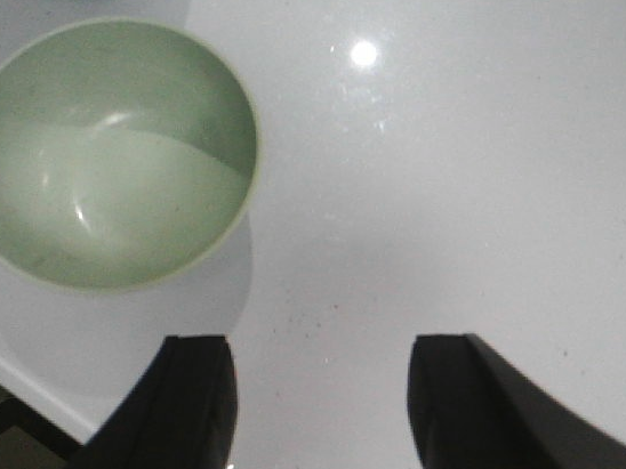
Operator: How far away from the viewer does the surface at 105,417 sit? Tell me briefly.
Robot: It's roughly 0.28 meters from the lens.
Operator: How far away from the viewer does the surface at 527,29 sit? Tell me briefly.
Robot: It's roughly 0.34 meters from the lens.
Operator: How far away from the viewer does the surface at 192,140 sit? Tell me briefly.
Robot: It's roughly 0.30 meters from the lens.
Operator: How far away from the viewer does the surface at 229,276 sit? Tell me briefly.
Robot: It's roughly 0.30 meters from the lens.
